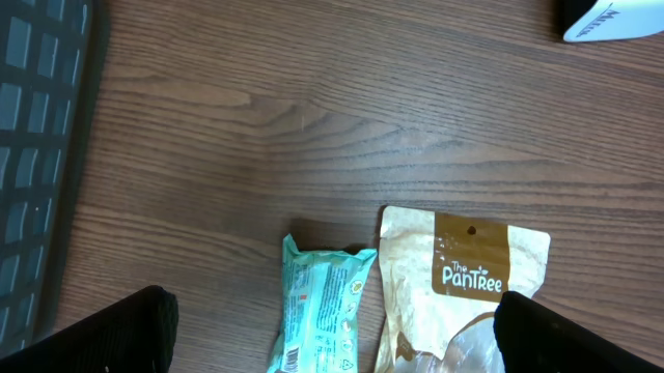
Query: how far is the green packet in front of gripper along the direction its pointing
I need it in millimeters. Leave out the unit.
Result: 139
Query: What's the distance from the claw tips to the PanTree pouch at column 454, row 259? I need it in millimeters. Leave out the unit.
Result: 207
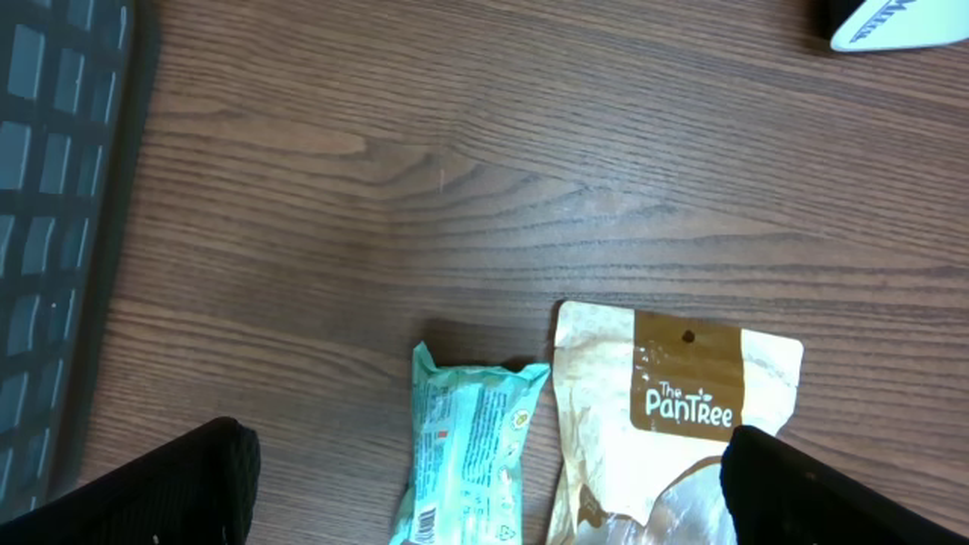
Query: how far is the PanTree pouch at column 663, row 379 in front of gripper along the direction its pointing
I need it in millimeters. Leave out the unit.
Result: 150
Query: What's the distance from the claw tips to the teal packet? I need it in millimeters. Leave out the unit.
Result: 176
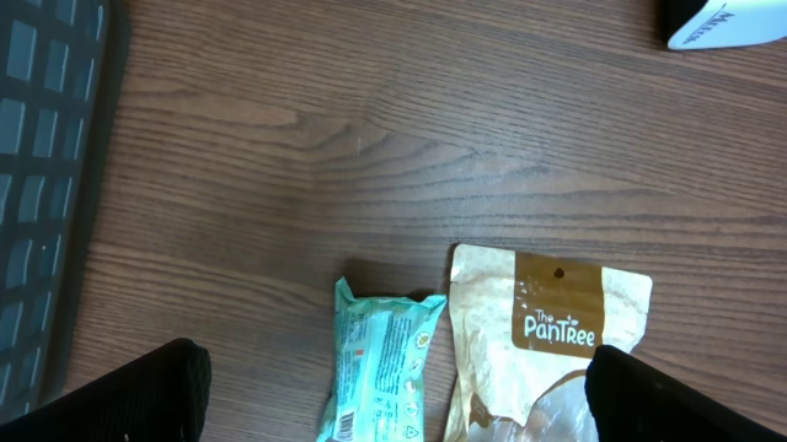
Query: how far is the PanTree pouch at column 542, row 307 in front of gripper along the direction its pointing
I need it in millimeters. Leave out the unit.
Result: 151
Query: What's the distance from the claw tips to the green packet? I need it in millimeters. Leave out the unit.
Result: 176
